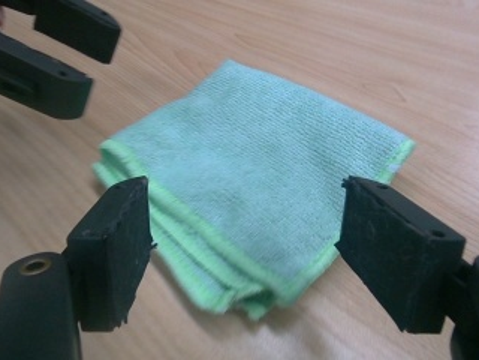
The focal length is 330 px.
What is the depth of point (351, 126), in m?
0.165
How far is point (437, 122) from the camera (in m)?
0.204
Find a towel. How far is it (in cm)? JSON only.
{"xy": [246, 153], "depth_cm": 17.5}
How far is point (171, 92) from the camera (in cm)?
24.5
